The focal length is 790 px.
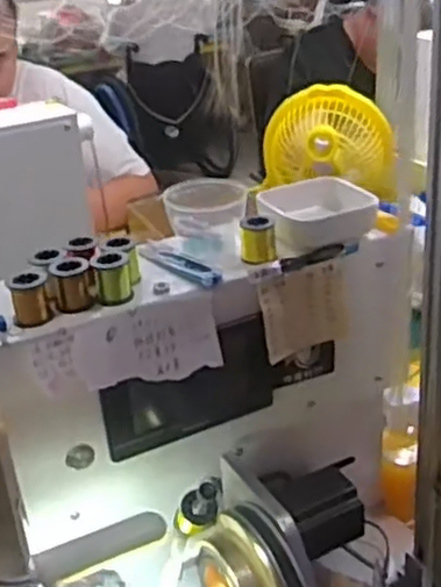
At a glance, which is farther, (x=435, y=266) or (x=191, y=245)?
(x=191, y=245)

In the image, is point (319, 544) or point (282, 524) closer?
point (282, 524)

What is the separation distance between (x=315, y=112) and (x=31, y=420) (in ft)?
3.298

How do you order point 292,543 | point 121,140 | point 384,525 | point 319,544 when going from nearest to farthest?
1. point 292,543
2. point 319,544
3. point 384,525
4. point 121,140

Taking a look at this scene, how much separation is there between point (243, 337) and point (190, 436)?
3.60 inches

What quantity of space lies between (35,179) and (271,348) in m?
0.585

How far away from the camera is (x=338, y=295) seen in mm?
633

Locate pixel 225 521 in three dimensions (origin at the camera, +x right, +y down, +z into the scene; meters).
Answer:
(0.004, 0.170, 0.588)

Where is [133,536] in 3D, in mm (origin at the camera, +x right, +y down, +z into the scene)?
(-54, 151, 494)

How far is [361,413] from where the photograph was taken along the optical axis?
0.747m

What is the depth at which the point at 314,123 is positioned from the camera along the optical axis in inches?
58.70

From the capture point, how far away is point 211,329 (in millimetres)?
586

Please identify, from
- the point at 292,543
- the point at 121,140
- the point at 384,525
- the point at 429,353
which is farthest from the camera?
the point at 121,140

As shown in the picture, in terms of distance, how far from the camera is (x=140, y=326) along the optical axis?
0.563 meters

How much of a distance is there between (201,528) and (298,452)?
7.04 inches

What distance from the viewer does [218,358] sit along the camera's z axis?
0.590m

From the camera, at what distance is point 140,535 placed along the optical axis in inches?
19.58

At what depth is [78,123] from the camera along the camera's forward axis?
109.4cm

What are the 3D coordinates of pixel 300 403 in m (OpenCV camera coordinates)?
(0.069, 0.095, 0.677)

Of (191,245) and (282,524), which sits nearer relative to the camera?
(282,524)

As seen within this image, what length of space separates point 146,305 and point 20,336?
0.290ft

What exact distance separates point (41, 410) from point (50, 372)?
130 mm

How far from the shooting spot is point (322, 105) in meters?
1.481
